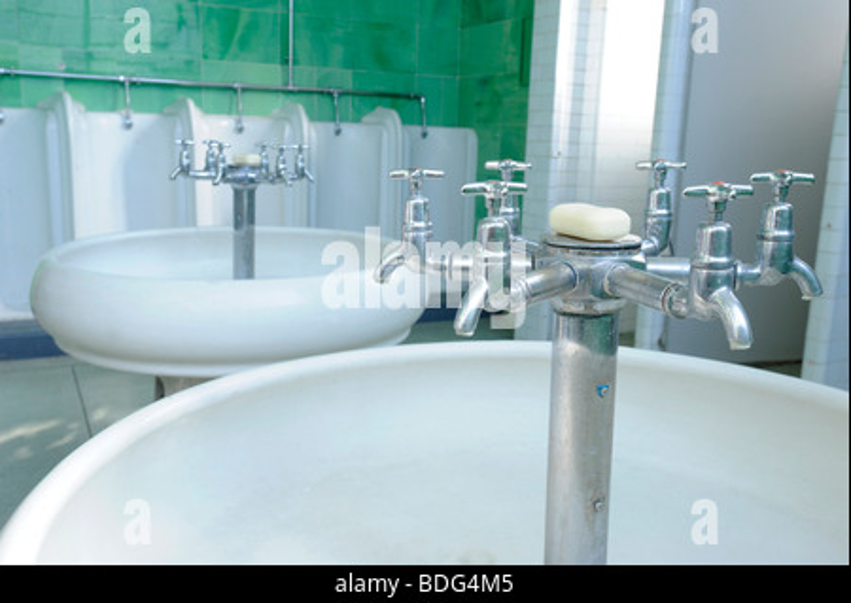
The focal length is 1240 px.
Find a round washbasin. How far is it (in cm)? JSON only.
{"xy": [216, 309], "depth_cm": 260.1}
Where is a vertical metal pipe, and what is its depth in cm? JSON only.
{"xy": [581, 439], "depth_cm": 137.9}
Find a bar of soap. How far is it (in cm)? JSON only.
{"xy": [589, 222], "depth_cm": 132.3}
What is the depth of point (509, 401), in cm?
183.2
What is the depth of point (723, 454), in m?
1.61
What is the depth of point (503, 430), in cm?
180.2
